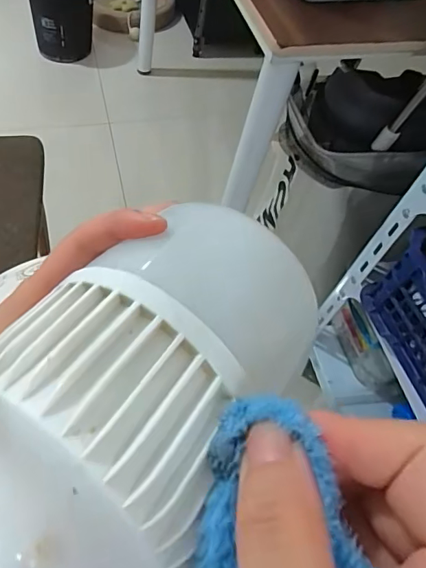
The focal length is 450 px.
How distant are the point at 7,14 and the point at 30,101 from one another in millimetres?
324

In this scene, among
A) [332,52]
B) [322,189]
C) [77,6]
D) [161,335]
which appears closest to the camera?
[161,335]

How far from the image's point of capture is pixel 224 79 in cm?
148.8

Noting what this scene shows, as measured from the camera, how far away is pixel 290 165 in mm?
853

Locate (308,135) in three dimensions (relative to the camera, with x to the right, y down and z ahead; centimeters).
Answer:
(14.8, -23.4, 70.2)

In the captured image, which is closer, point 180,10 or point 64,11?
point 64,11

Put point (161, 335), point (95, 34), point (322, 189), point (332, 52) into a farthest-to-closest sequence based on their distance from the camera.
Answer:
point (95, 34)
point (322, 189)
point (332, 52)
point (161, 335)

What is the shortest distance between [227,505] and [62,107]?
1.711 metres

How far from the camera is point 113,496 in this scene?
12.1 centimetres

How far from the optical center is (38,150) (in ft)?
2.383

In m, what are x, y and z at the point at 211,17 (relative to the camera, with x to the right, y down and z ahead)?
(-0.001, -0.900, 1.413)

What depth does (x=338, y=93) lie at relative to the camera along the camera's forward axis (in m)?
0.662

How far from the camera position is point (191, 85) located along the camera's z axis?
1493 millimetres

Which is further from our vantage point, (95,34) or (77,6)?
(95,34)

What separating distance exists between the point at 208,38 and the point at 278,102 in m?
1.035

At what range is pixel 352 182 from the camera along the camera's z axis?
2.403 ft

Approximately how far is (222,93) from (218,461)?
5.092 ft

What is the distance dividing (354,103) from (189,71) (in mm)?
997

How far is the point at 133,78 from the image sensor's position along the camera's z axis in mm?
1468

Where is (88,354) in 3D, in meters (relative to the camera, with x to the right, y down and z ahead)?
(-0.036, 0.019, 0.133)

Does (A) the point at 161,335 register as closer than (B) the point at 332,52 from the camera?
Yes

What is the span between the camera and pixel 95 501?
121 millimetres

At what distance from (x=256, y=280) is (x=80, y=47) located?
146.4 centimetres
